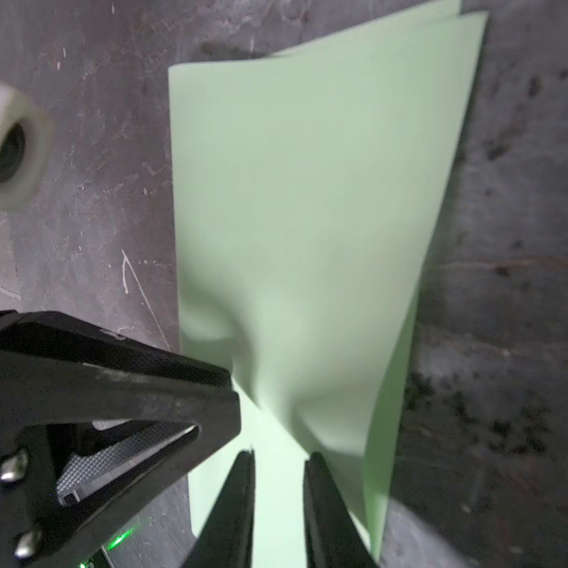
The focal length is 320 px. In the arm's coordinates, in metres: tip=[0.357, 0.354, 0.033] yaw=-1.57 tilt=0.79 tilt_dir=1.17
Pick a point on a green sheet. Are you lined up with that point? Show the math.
Green sheet: at (315, 138)
Spot straight below the gripper: (306, 442)
Offset right in the picture ≈ 0.003 m
Offset up in the picture ≈ 0.087 m
Picture right, in the arm's axes = (cos(yaw), sin(yaw)) = (cos(-1.57), sin(-1.57)) = (0.001, -1.000)
Picture up, in the arm's axes = (-sin(yaw), cos(yaw)) = (1.000, 0.001)
Move = offset right × picture right + offset up × picture up = 0.003 × (0.001, -1.000) + 0.087 × (1.000, 0.001) = (0.087, -0.003) m
Goal = tip + move = (0.357, 0.354) + (0.087, -0.003) = (0.444, 0.351) m
Length of the move = √(0.087² + (-0.003)²) = 0.087 m
Lined up (within 0.02 m)? 0.087 ≥ 0.02, so no
